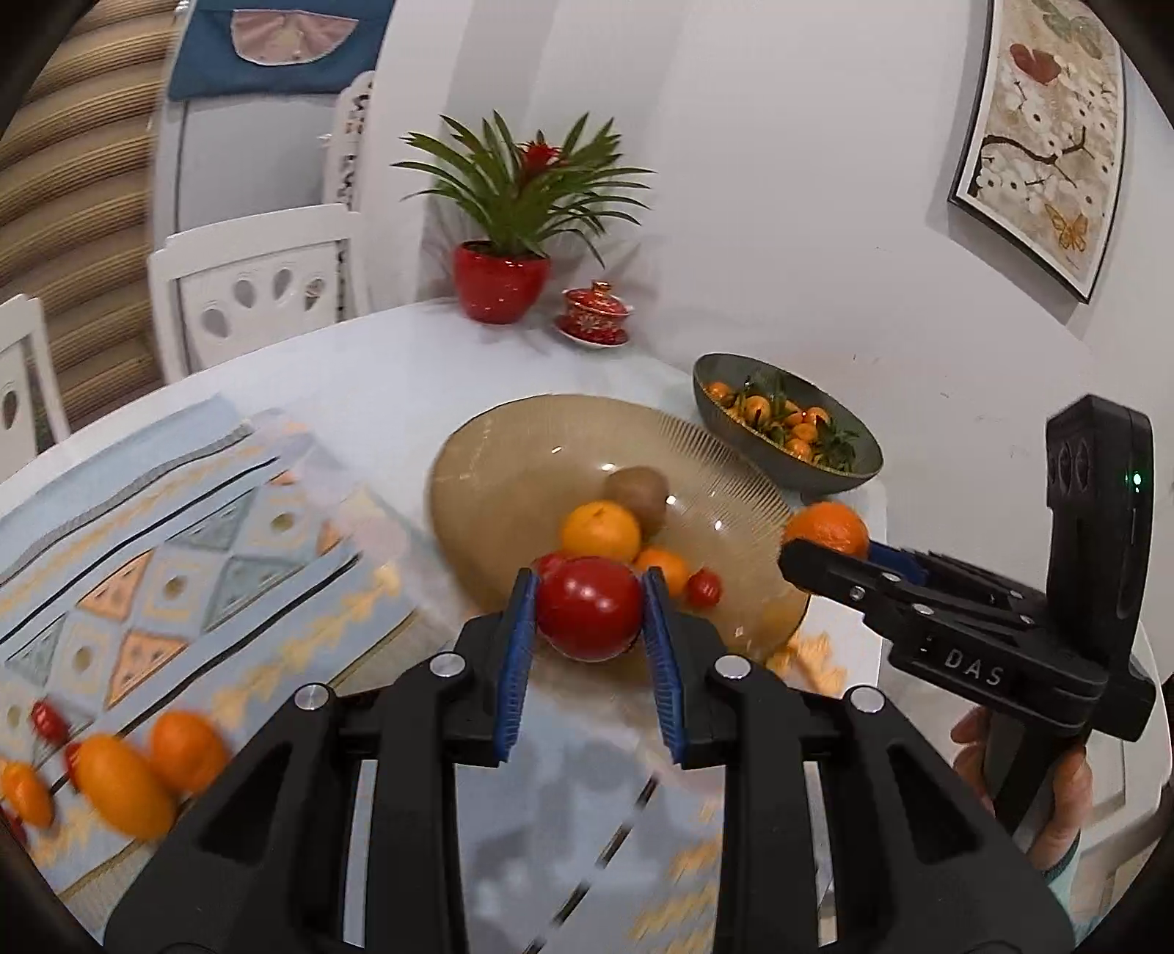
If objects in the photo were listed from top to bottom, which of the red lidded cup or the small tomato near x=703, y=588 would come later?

The small tomato

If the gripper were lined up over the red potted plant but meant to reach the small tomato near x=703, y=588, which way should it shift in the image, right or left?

Right

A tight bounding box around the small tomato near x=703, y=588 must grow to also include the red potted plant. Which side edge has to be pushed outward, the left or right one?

Left

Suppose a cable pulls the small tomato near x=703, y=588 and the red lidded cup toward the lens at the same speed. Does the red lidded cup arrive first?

No

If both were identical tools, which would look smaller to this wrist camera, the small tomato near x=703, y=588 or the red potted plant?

The red potted plant

